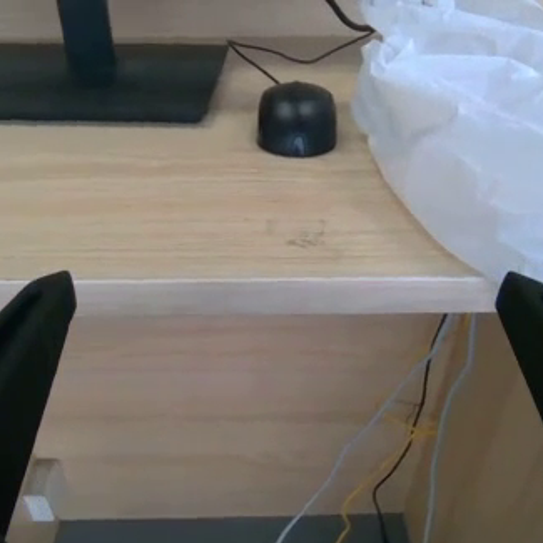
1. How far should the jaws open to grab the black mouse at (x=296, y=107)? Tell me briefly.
The breadth of the black mouse at (x=296, y=107) is about 4.8cm.
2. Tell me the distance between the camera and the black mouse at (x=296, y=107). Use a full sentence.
The camera is separated from the black mouse at (x=296, y=107) by 32.9cm.
